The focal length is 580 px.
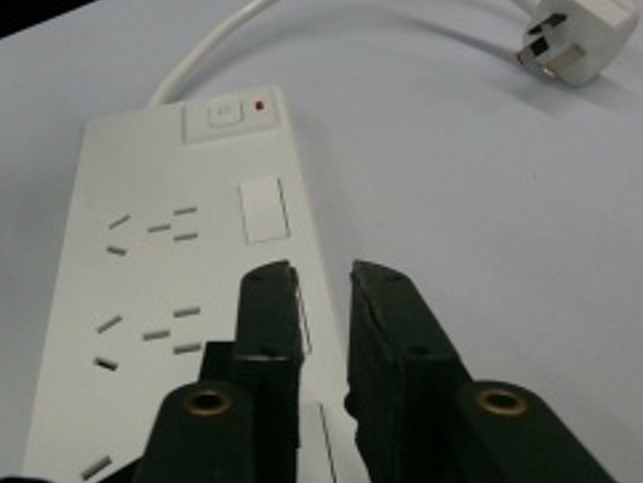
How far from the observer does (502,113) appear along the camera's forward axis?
25.7 cm

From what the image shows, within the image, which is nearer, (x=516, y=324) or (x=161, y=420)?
(x=161, y=420)

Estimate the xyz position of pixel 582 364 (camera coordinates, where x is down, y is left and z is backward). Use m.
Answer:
(0.035, -0.075, -0.171)

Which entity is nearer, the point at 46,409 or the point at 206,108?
the point at 46,409

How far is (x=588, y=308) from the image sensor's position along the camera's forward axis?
185mm

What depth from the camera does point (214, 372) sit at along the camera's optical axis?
0.09m

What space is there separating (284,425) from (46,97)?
0.29m

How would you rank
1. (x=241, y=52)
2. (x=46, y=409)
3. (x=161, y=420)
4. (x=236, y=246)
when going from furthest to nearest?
(x=241, y=52)
(x=236, y=246)
(x=46, y=409)
(x=161, y=420)

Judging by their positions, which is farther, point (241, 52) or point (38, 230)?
point (241, 52)

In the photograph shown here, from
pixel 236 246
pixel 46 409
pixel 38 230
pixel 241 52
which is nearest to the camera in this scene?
pixel 46 409

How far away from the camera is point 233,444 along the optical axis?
64mm

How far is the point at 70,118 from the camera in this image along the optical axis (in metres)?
0.29

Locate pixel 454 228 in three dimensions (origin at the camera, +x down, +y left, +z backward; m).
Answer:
(-0.005, -0.047, -0.212)

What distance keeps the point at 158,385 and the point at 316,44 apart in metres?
0.22

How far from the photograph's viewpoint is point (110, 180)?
0.21m

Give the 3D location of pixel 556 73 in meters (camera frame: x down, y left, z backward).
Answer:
(-0.071, -0.099, -0.261)

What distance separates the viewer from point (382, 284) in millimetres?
96

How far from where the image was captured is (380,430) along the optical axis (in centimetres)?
8.1

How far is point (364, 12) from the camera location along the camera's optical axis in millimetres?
335

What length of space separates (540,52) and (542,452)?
23.4cm

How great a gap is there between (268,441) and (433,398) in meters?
0.02

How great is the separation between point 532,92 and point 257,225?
0.15 meters

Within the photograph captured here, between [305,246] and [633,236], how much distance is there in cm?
11.2
